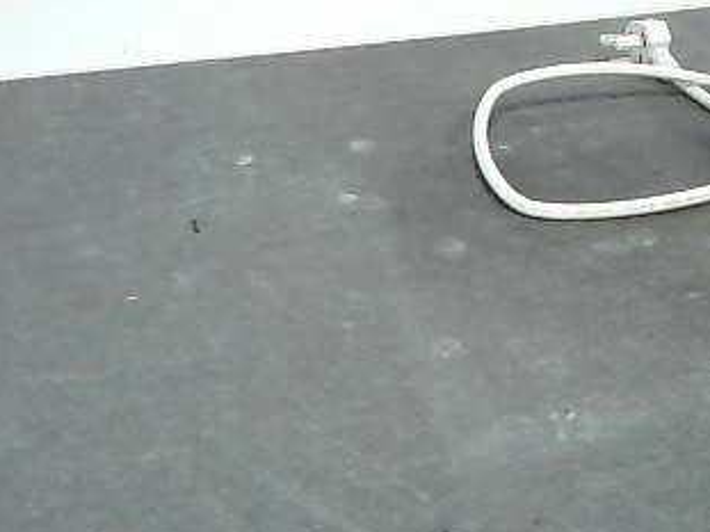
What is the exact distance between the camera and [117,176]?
0.58 meters

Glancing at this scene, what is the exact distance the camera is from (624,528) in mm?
302

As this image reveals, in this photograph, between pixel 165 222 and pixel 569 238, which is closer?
pixel 569 238

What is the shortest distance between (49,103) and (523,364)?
0.43 m

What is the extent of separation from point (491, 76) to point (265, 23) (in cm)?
17.7

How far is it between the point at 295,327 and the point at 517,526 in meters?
0.15

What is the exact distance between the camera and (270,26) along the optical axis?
30.27 inches

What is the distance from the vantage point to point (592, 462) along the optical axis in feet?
1.09

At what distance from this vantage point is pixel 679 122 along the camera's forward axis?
1.948 ft

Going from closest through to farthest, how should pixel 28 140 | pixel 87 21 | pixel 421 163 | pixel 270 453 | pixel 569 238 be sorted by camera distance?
pixel 270 453
pixel 569 238
pixel 421 163
pixel 28 140
pixel 87 21

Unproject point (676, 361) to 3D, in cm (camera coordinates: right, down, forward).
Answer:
(12.0, 3.5, 37.6)

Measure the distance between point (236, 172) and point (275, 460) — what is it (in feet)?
0.85

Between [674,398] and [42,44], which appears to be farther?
[42,44]

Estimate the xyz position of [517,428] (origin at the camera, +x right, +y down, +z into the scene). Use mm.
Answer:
(56, 56, 350)

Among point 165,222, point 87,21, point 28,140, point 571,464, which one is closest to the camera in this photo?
point 571,464

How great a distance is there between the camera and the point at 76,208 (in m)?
0.55

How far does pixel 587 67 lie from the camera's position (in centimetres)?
63.1

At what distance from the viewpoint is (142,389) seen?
39.5 cm

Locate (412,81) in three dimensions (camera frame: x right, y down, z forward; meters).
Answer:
(0.038, -0.121, 0.693)

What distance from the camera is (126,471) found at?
0.35m

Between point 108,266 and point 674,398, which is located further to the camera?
point 108,266

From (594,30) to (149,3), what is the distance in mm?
316

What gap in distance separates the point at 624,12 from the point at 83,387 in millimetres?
564
